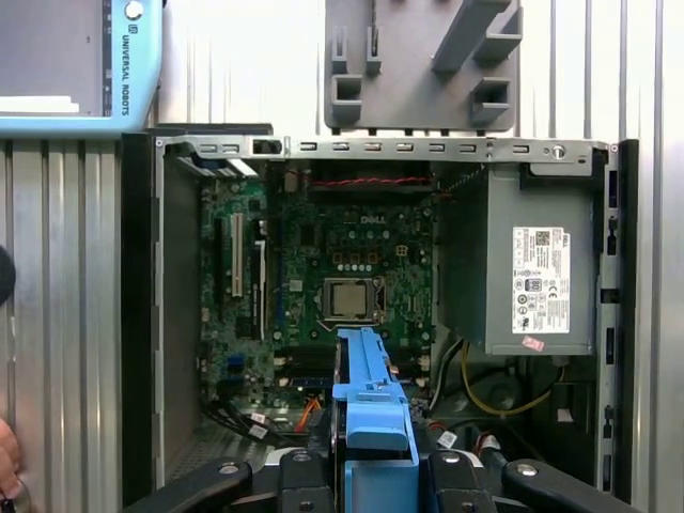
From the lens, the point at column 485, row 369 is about 46 cm away.
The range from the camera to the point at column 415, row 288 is 45 cm.
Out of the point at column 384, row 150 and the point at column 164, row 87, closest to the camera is the point at column 384, row 150.
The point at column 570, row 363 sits 34 cm from the camera.
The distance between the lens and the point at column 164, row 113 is 45 cm.
